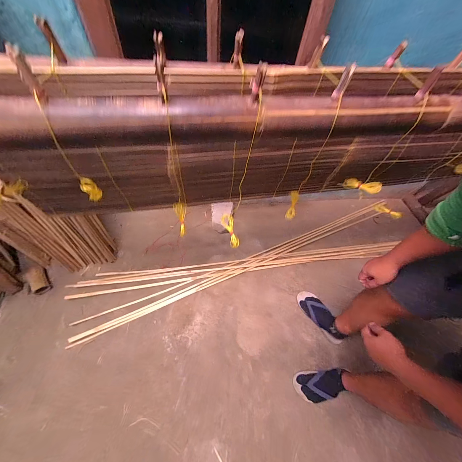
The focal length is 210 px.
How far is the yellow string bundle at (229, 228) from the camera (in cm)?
55.1
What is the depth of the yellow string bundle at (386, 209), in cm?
70.5
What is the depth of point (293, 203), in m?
0.665
